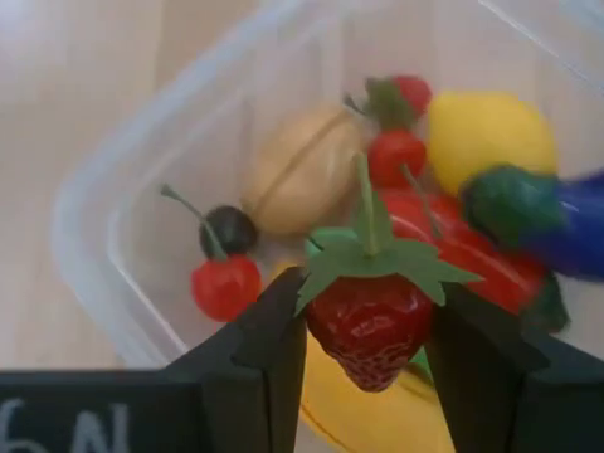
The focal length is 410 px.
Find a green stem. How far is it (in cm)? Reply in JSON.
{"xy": [167, 190], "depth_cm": 18.9}
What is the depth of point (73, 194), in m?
0.193
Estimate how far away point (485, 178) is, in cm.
12.7
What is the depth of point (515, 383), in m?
0.058
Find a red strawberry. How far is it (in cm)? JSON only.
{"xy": [369, 316], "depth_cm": 8.3}
